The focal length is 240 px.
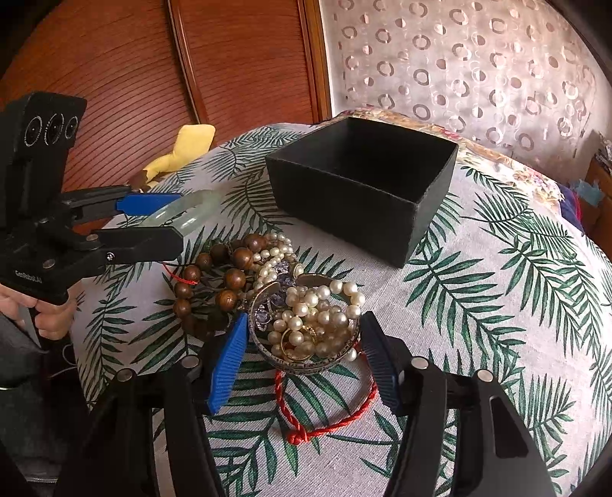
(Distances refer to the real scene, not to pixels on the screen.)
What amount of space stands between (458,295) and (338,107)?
2392 mm

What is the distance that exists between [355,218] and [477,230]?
0.403 ft

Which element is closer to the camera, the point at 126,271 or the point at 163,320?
the point at 163,320

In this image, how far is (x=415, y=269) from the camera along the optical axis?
0.508ft

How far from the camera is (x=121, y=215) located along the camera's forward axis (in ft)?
0.928

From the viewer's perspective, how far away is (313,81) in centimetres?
105.3

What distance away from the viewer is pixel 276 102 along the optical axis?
3.168ft

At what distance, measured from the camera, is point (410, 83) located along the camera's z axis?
139.0 centimetres

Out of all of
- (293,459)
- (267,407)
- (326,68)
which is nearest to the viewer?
(293,459)

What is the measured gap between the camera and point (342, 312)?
0.118 m

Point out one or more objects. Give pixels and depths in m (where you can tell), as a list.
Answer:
- silver bangle [302,363]
- red cord bracelet [325,413]
- jade bangle [199,208]
- open black box [337,199]: 0.153 m
- yellow cloth [184,145]: 0.519 m

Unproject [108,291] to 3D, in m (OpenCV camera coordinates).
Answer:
(-0.209, 0.036, 0.183)

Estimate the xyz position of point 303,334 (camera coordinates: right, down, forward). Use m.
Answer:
(-0.001, 0.039, 0.117)

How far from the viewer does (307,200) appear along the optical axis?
176mm

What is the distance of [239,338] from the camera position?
0.100 meters

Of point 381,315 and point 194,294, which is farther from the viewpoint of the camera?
point 194,294

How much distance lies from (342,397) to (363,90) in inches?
90.90

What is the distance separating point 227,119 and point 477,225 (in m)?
0.979
